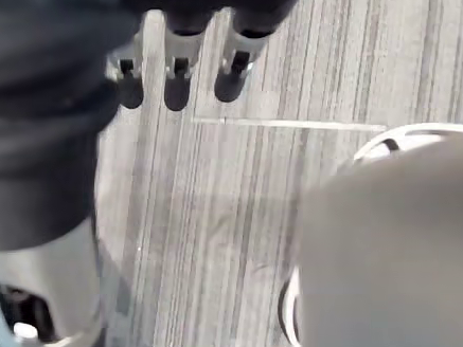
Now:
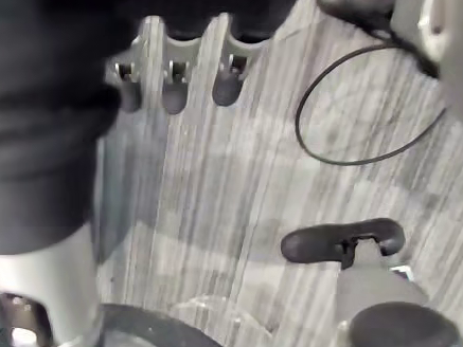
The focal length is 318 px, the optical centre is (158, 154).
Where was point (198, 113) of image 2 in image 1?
[185, 341]
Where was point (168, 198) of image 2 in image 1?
out of view
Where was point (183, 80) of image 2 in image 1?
on the gripper
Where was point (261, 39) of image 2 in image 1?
on the gripper
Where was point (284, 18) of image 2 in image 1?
on the gripper
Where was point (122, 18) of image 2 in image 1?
on the gripper
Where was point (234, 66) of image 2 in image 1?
on the gripper
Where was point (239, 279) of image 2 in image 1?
out of view
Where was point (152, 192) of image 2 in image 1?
out of view
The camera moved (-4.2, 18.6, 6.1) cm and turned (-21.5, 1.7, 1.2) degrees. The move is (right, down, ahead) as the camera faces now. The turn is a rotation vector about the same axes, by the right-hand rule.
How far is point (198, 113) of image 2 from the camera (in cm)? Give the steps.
Match in image 1: (185, 341)
Lens distortion: small
With the camera's turn undone = (185, 341) rotated by (21.5, -1.7, -1.2) degrees = (175, 204)
Disparity in y = 204 − 113 = 91 px
Pixels from centre = 204 − 154 = 50 px
Depth = (focal length × move down − pixels from centre × move ahead) ÷ disparity = (318 × 18.6 − 50 × 6.1) ÷ 91 = (5914.8 − 305) ÷ 91 = 5609.8 ÷ 91 = 61.6 cm
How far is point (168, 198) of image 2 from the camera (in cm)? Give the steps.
Match in image 1: out of view, so can't triangulate
Depth by eye ≈ 68.9 cm
